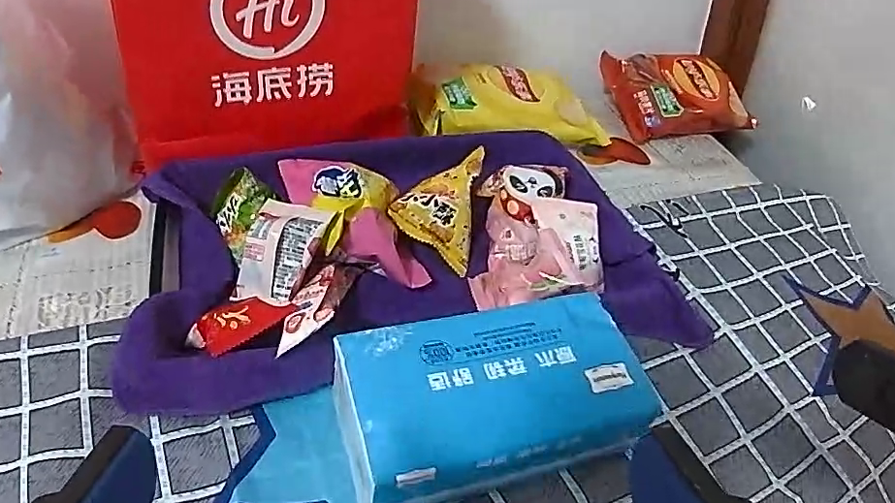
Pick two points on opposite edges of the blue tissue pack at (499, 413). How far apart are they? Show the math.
True size ≈ 8.8 cm
Edges: (476, 313), (515, 478)
Apparent size = sqrt((515 - 476)^2 + (478 - 313)^2) = 170 px
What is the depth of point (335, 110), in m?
0.469
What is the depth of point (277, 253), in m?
0.363
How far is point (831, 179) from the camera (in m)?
0.569
